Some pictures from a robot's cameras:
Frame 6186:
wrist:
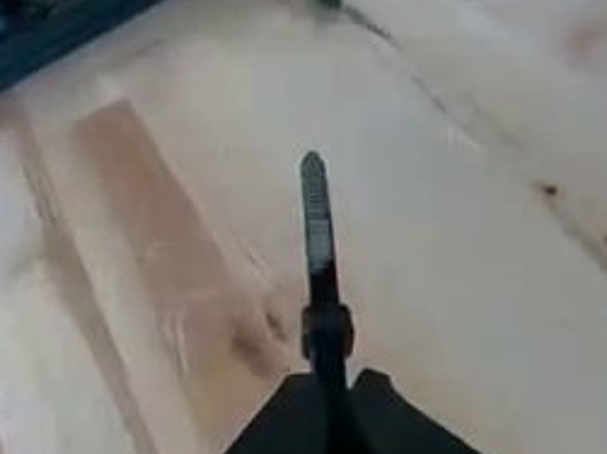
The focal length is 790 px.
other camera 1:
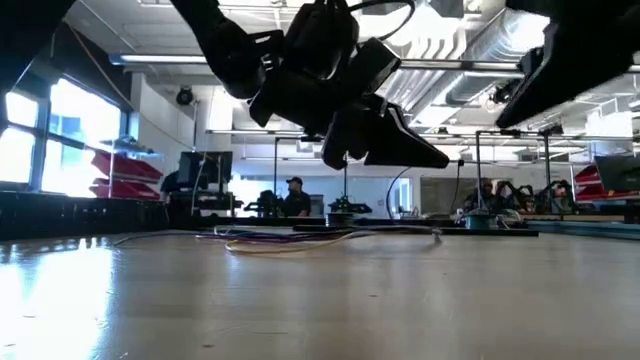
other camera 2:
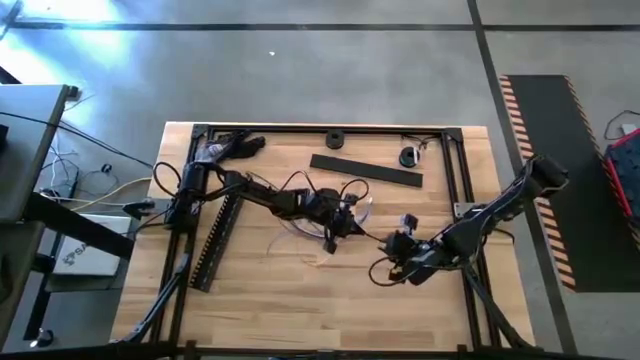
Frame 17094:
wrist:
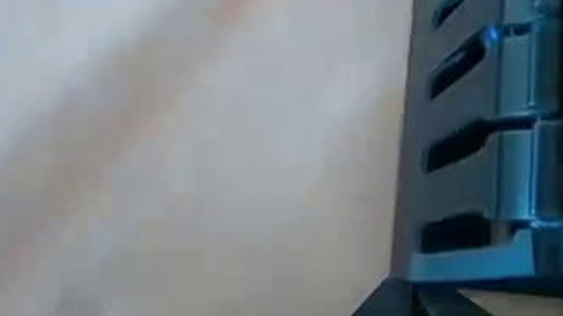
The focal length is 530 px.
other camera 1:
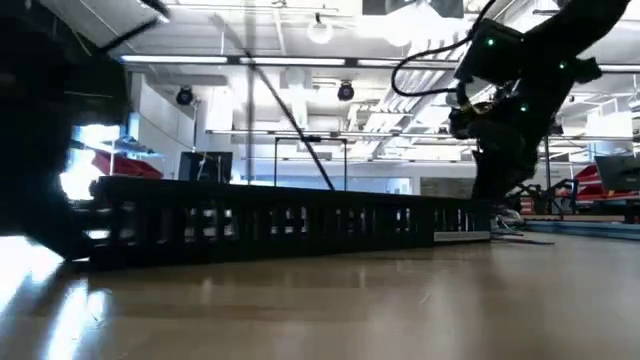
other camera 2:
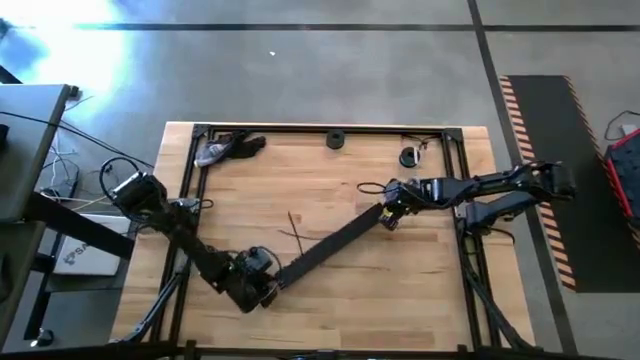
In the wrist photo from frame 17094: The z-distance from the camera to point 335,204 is 11 cm.
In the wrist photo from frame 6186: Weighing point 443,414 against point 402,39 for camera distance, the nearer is point 443,414.
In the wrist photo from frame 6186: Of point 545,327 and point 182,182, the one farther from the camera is point 182,182.
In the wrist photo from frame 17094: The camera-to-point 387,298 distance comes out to 9 cm.
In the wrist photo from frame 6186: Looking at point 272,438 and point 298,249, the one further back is point 298,249.
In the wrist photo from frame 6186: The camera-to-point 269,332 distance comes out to 23 cm.
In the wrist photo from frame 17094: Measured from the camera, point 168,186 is 11 cm away.
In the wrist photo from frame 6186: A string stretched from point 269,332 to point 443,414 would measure 6 cm.
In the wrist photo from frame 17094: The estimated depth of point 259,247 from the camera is 11 cm.
